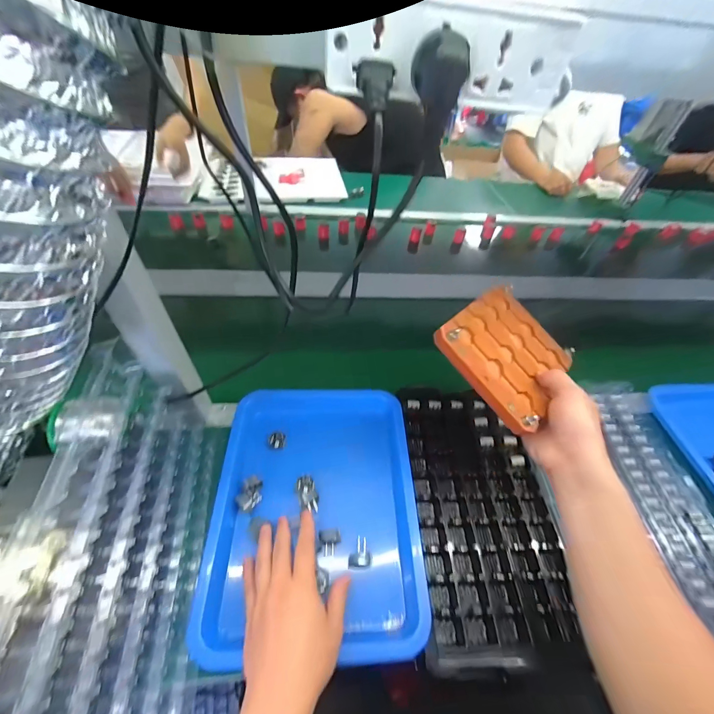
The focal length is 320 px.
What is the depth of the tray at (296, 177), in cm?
111.8
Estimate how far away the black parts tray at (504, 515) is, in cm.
46.4
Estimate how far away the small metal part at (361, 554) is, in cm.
41.4
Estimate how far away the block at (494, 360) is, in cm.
40.7
